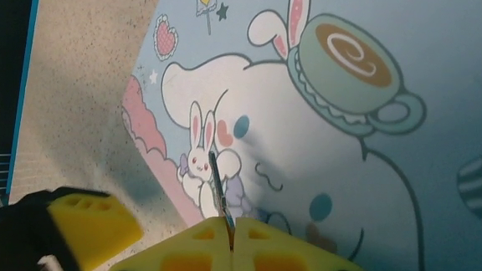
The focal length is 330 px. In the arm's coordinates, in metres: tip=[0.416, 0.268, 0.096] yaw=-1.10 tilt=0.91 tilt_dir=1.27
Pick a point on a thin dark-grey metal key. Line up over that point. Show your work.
Thin dark-grey metal key: at (217, 185)
Where the gripper would land: (249, 230)
Offset right in the image ≈ -0.008 m
Offset up in the image ≈ 0.014 m
Image right, in the arm's axes = (cos(yaw), sin(yaw)) = (cos(-1.10), sin(-1.10)) = (0.454, -0.891)
Image up, in the arm's axes = (-sin(yaw), cos(yaw)) = (0.891, 0.454)
Move = offset right × image right + offset up × image up = -0.008 × (0.454, -0.891) + 0.014 × (0.891, 0.454) = (0.009, 0.013) m
Target = tip + move = (0.416, 0.268) + (0.009, 0.013) = (0.425, 0.281) m
Length of the move = √(0.009² + 0.013²) = 0.016 m
Lined up before moving (within 0.02 m)? 0.016 < 0.02, so yes
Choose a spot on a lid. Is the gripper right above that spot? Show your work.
Lid: at (335, 35)
Where the gripper would land: (249, 230)
Offset right in the image ≈ 0.031 m
Offset up in the image ≈ 0.053 m
Image right, in the arm's axes = (cos(yaw), sin(yaw)) = (cos(-1.10), sin(-1.10)) = (0.454, -0.891)
Image up, in the arm's axes = (-sin(yaw), cos(yaw)) = (0.891, 0.454)
Move = offset right × image right + offset up × image up = 0.031 × (0.454, -0.891) + 0.053 × (0.891, 0.454) = (0.061, -0.004) m
Target = tip + move = (0.416, 0.268) + (0.061, -0.004) = (0.477, 0.264) m
Length of the move = √(0.061² + (-0.004)²) = 0.061 m
Lined up (within 0.02 m)? 0.061 ≥ 0.02, so no
